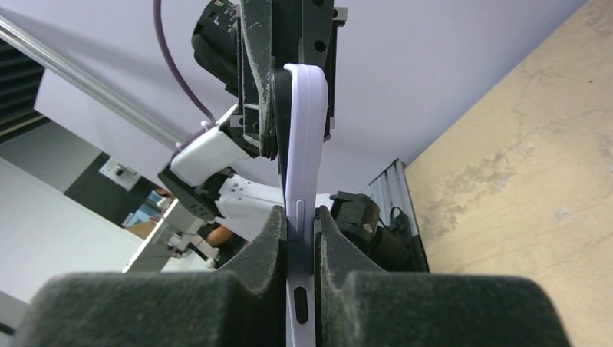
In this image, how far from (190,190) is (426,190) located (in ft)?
1.368

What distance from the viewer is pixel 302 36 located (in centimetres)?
21.7

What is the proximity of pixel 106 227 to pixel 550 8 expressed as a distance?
3388 mm

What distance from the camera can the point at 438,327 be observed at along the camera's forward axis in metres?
0.031

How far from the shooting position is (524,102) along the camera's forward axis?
0.525m

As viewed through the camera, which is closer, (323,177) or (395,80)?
(395,80)

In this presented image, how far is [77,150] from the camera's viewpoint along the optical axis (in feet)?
10.579

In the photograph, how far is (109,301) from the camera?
0.033m

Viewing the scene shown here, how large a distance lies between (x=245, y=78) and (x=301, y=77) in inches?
5.01

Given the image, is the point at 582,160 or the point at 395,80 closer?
the point at 582,160

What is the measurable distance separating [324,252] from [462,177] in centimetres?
51.9

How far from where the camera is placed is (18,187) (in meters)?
2.815

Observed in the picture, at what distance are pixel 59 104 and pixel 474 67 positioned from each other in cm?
109.8

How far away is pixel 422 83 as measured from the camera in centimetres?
67.1

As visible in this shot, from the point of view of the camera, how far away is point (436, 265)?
47.8cm

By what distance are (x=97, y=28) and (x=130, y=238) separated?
2.789 meters

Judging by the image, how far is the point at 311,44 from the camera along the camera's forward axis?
21.4 cm

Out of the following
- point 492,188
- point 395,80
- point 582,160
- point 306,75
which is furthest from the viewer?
point 395,80

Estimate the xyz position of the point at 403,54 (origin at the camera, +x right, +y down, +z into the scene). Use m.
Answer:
(0.188, -0.231, 0.648)

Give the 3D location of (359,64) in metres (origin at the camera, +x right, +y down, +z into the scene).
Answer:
(0.106, -0.217, 0.670)

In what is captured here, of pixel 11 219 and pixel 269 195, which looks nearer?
pixel 269 195

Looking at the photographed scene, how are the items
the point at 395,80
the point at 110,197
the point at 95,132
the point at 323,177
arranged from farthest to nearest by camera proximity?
the point at 110,197 → the point at 95,132 → the point at 323,177 → the point at 395,80

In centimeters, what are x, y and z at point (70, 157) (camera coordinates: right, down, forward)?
(-225.4, -15.0, 314.9)
